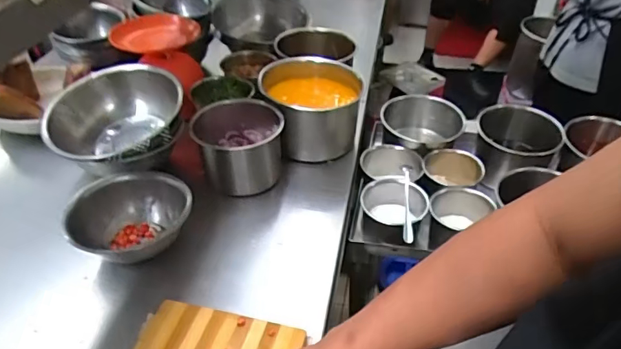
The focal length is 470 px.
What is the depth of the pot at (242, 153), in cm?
84.6
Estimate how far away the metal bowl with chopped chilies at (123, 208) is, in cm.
70.7
